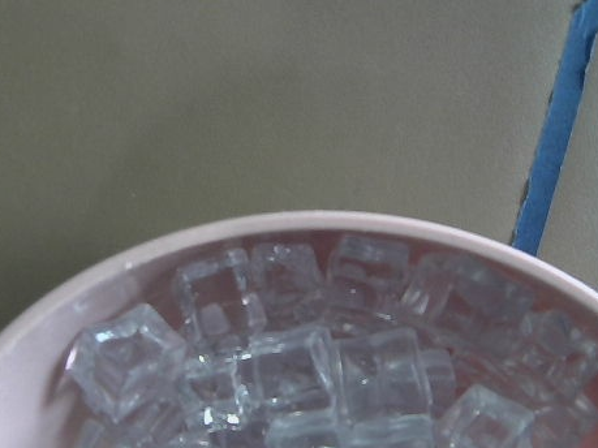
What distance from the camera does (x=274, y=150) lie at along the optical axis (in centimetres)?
21.9

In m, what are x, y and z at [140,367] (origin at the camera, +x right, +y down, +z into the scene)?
(-0.045, 0.041, 0.171)

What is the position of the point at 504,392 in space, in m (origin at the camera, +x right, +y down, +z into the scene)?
(0.056, 0.046, 0.164)

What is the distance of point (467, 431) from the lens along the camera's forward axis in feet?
0.551

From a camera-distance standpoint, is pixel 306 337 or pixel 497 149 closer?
pixel 306 337

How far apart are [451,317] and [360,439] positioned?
4.4 cm

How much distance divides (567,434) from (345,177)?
0.109 metres

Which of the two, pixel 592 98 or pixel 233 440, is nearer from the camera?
pixel 233 440

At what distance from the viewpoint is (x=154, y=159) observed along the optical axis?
22.2 centimetres

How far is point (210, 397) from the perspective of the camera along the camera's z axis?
0.175 metres

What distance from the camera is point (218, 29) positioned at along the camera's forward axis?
0.698 ft

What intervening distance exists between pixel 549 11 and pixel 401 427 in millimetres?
147

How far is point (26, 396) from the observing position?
6.51 inches

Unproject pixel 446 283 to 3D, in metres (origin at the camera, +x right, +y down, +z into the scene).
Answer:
(0.038, 0.015, 0.155)

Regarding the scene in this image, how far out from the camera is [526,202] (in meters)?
0.217

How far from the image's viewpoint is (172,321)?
0.176 m

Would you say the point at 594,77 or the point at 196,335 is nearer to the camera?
the point at 196,335

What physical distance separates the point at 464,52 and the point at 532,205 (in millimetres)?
60

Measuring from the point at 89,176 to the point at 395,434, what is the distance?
0.464 feet

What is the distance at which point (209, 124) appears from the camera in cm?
21.9

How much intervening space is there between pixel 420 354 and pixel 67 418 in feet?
0.370
